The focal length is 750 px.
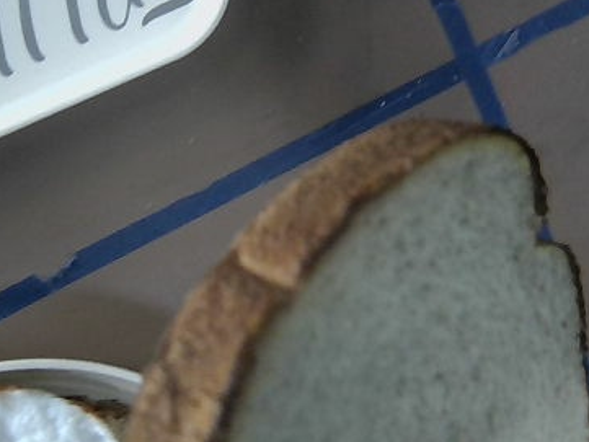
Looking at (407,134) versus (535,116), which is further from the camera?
(535,116)

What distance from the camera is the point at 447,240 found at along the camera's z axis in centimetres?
12.5

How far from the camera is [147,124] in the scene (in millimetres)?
279

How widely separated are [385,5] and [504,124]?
2.79 inches

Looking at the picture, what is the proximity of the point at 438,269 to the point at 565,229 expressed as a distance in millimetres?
224

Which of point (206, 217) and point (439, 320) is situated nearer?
point (439, 320)

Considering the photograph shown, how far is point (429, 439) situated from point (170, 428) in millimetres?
51

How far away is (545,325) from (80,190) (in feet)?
0.60

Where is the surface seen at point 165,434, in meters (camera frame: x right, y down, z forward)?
(-0.017, 0.028, 0.100)

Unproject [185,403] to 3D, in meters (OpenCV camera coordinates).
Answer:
(-0.014, 0.024, 0.100)

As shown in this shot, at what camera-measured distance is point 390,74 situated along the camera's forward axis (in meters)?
0.30

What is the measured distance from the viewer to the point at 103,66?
26.9 centimetres

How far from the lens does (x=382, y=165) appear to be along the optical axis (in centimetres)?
11.7

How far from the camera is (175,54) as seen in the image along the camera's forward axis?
10.54 inches

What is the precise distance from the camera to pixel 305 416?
0.359ft

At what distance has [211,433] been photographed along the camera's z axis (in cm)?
9.7

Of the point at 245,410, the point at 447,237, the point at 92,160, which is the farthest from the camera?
the point at 92,160

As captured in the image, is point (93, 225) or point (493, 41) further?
point (493, 41)

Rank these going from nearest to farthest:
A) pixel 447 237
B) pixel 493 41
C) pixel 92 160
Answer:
pixel 447 237
pixel 92 160
pixel 493 41

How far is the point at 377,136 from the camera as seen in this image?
13.1cm

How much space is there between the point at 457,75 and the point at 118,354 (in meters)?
0.17

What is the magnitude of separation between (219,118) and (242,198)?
0.107ft

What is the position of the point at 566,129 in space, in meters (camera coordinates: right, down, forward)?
(0.114, -0.038, 0.319)
